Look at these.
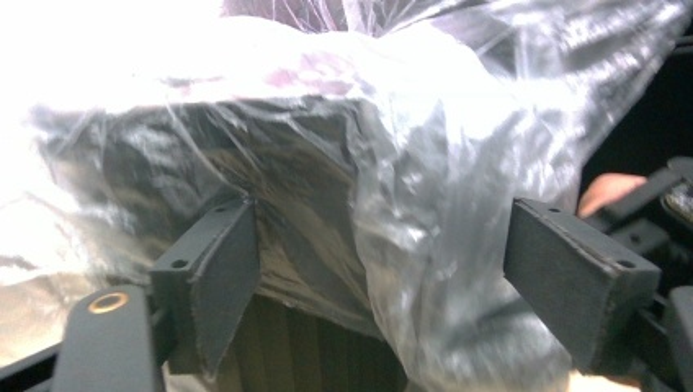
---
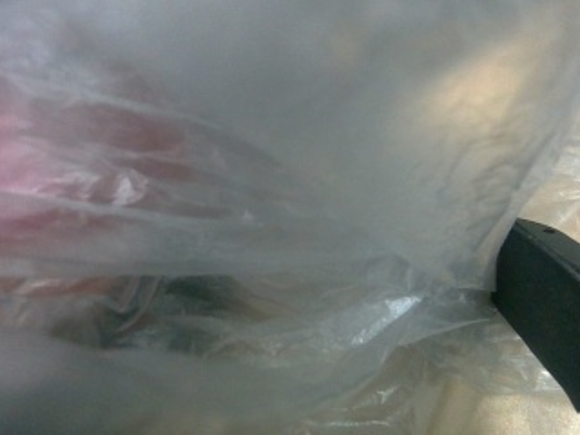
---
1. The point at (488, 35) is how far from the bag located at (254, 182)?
120 mm
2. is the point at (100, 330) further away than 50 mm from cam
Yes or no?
yes
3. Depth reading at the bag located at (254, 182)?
93 mm
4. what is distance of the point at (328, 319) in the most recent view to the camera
81 mm
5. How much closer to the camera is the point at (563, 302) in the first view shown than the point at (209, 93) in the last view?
24 mm
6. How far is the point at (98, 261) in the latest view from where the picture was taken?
83 mm
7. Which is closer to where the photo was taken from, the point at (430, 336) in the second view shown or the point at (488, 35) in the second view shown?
the point at (430, 336) in the second view shown
